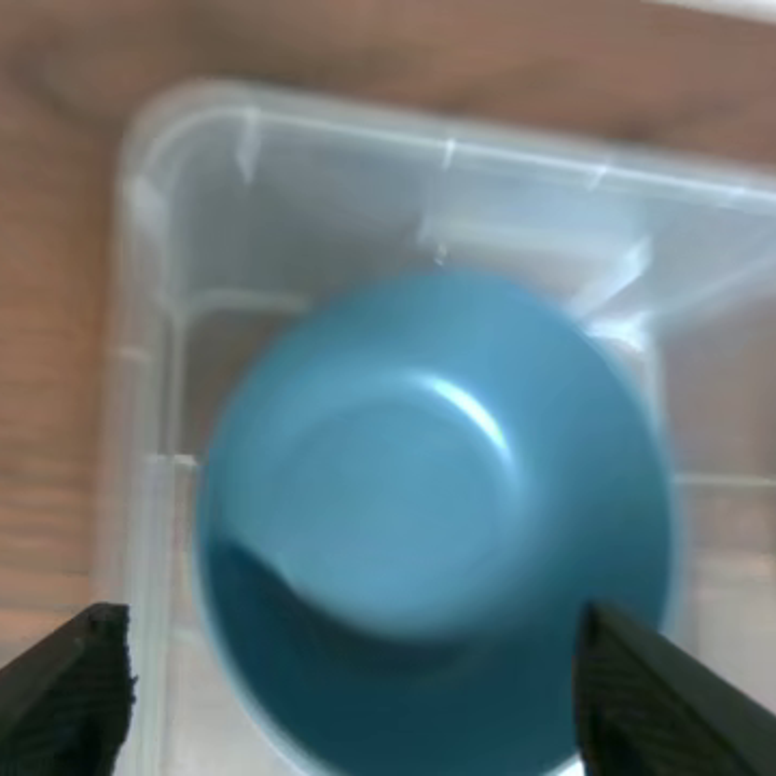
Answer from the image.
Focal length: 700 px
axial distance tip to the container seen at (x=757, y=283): 0.202 m
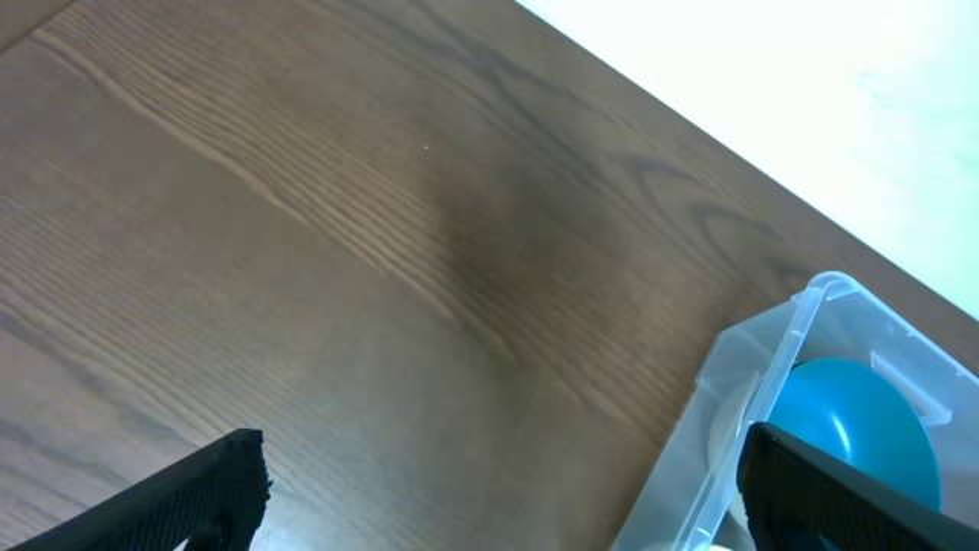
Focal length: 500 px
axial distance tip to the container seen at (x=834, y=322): 0.278 m
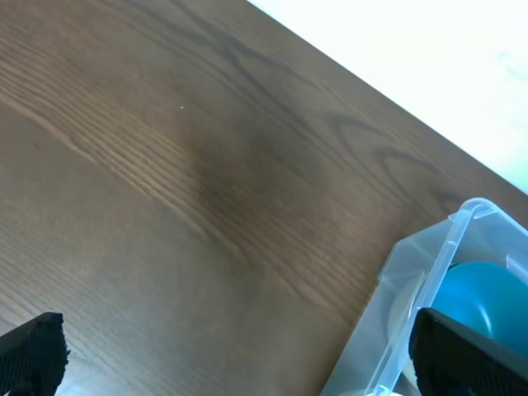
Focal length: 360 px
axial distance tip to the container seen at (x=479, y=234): 0.278 m
